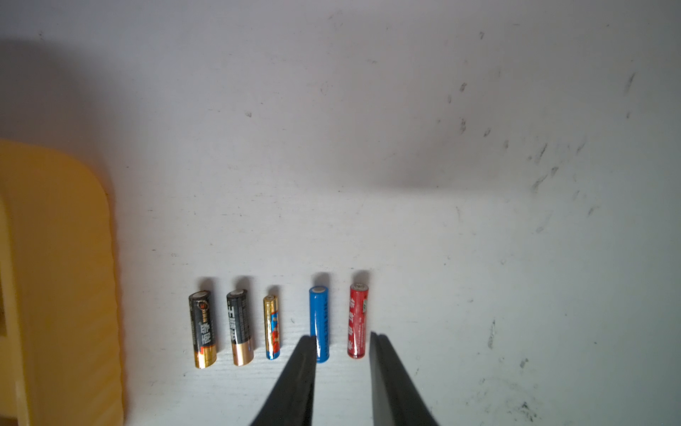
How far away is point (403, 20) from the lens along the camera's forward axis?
160 millimetres

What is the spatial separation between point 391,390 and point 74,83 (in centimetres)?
25.1

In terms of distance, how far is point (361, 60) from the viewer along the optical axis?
16.2 centimetres

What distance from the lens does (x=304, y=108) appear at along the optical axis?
16.5 cm

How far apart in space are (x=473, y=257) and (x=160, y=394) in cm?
25.5

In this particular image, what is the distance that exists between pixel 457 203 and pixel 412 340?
3.97 inches

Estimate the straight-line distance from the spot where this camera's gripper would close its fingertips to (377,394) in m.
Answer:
0.020

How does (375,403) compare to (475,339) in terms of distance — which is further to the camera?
(475,339)

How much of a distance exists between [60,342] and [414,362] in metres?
0.217

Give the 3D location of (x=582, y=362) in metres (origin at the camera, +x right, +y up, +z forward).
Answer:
(0.186, -0.107, 0.182)

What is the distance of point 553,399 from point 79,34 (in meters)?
0.420

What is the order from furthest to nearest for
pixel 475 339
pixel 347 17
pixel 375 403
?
pixel 475 339, pixel 347 17, pixel 375 403

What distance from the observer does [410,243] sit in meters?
0.173

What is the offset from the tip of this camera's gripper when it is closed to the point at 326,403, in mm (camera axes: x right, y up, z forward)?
(-10, -87, 89)

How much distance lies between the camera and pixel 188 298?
0.176m

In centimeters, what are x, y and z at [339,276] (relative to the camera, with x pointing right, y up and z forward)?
(0.0, -4.4, 17.5)

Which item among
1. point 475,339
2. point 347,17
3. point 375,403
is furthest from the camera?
point 475,339

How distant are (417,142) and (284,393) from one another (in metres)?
0.154

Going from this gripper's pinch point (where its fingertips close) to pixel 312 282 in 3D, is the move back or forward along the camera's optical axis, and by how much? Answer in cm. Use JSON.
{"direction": "forward", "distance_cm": 8.0}

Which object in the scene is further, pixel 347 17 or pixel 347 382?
pixel 347 382

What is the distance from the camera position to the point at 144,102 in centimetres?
16.3

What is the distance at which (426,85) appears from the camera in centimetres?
16.4

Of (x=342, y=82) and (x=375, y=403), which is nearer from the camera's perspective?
(x=375, y=403)

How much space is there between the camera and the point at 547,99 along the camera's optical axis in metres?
0.165

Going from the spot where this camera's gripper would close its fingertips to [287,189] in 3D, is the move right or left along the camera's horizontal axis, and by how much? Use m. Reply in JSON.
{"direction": "left", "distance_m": 0.037}

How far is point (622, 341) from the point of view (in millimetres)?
180

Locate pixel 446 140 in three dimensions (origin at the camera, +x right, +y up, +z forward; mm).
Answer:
(75, 47, 167)
